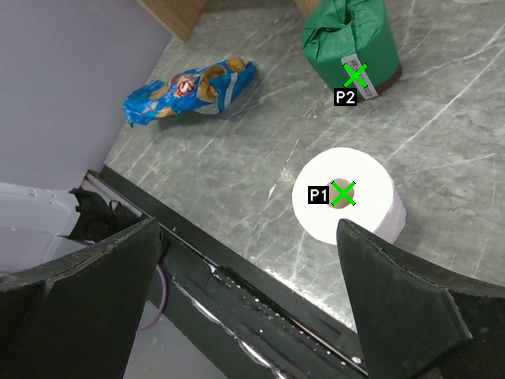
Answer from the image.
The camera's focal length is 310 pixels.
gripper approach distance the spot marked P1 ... 0.133 metres.
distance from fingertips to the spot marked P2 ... 0.335 metres.
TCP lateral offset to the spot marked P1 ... 0.097 metres right.
